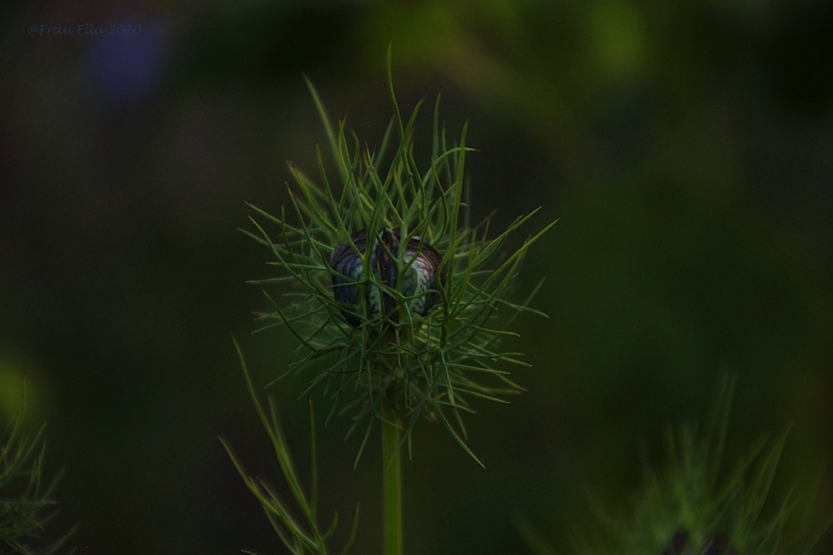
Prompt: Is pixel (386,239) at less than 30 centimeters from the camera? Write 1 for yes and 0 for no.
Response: 1

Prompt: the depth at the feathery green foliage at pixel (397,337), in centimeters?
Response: 12.6 centimeters.

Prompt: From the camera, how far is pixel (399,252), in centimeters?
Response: 12.6 centimeters.

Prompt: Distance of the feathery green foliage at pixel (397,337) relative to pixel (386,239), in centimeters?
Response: 1.2 centimeters.

